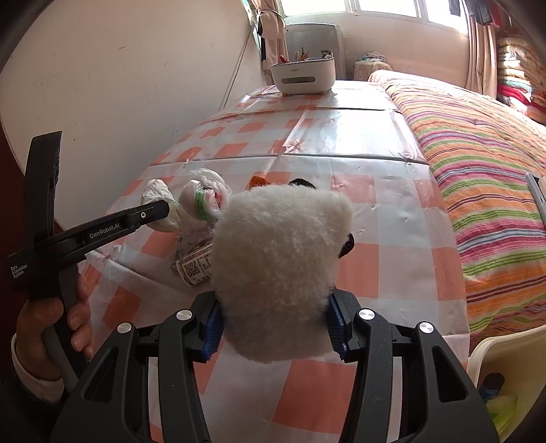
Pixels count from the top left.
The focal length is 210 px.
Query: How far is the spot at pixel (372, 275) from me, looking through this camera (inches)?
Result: Around 6.4in
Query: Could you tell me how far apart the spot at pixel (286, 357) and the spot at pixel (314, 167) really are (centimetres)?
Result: Around 24.8cm
